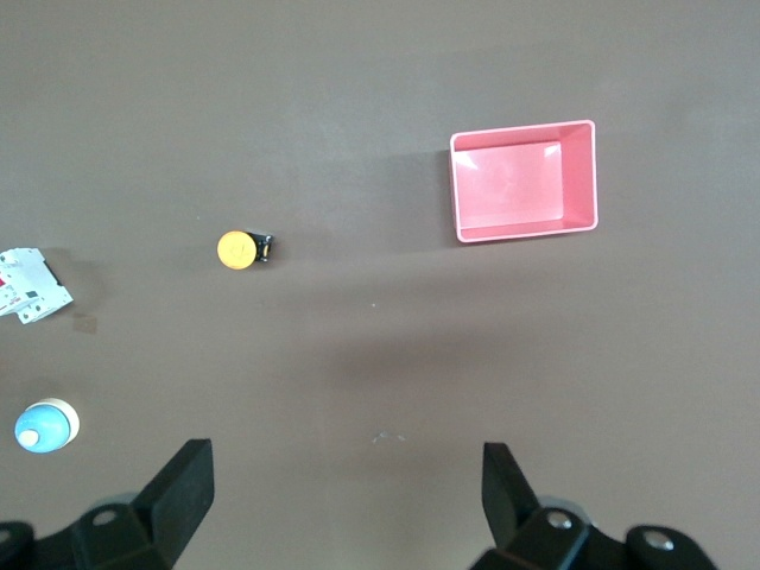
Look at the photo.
closest to fingertips? the pink bin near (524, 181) / the yellow button
Answer in a sentence. The yellow button — that one's closer.
